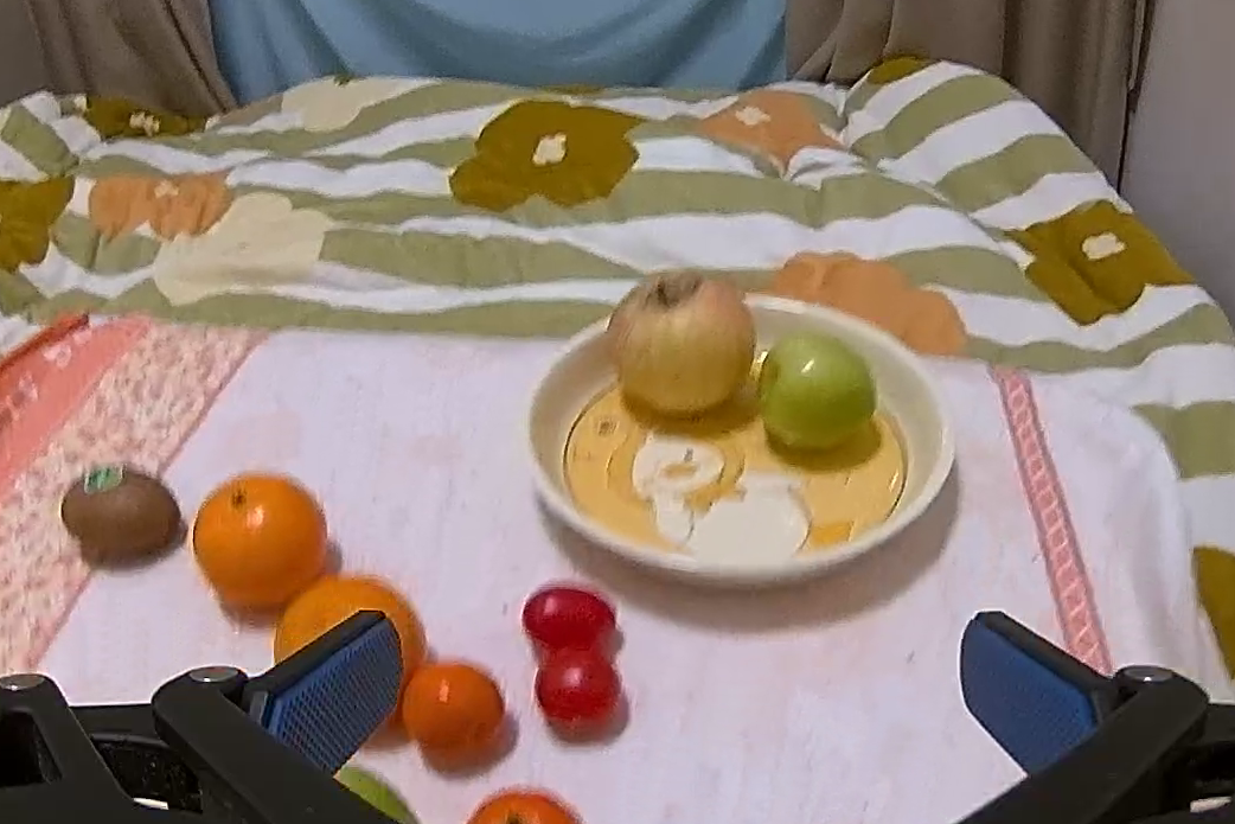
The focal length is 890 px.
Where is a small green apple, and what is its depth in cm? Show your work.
Location: (818, 390)
Edges: (757, 392), (876, 392)
Span in pixels = 876 − 757 = 119 px
Physical span ≈ 5.5 cm
Distance from the camera = focal length × physical span ÷ span in pixels = 890 × 5.5 ÷ 119 = 41.1 cm
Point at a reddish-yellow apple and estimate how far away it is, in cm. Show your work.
Location: (682, 343)
Edges: (663, 273), (703, 416)
Span in pixels = √((703 − 663)² + (416 − 273)²) = 148 px
Physical span ≈ 7.3 cm
Distance from the camera = focal length × physical span ÷ span in pixels = 890 × 7.3 ÷ 148 = 43.9 cm
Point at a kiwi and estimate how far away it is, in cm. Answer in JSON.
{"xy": [121, 515], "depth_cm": 35.5}
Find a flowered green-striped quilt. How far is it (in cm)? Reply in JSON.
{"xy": [545, 204], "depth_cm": 102.3}
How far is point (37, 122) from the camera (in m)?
1.138
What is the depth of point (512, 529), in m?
0.390
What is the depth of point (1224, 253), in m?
1.097
